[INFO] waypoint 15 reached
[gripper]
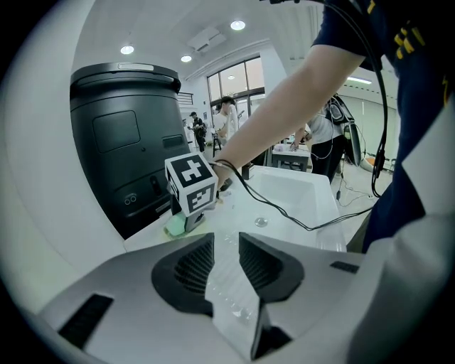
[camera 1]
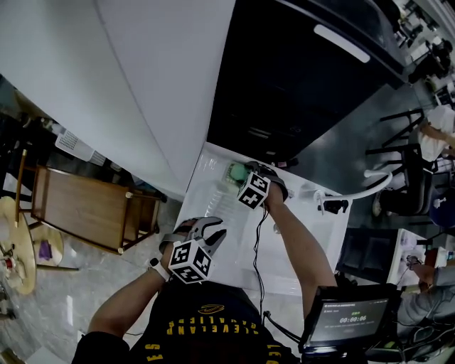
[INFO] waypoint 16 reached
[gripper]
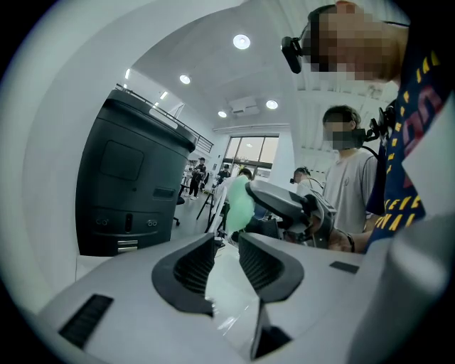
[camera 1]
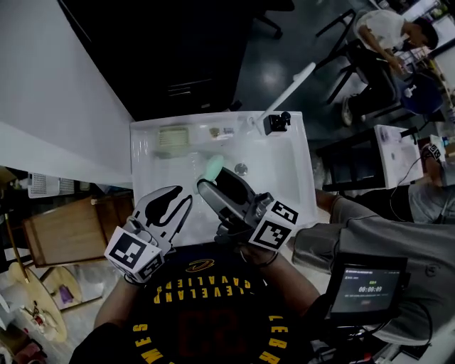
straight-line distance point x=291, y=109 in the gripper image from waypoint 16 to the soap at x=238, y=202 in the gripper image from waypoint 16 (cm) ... 208
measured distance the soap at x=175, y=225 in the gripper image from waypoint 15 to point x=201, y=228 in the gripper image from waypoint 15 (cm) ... 7
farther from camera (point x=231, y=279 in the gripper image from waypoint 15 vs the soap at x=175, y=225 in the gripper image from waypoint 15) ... soap at x=175, y=225 in the gripper image from waypoint 15
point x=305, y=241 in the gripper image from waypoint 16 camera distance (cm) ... 12
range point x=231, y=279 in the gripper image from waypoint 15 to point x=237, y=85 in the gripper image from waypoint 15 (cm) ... 642
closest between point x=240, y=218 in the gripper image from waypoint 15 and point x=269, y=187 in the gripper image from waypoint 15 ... point x=240, y=218 in the gripper image from waypoint 15
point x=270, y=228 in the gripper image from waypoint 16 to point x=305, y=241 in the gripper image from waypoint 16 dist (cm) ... 6
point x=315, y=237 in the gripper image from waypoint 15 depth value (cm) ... 20
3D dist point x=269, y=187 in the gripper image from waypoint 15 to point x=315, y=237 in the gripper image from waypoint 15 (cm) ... 34
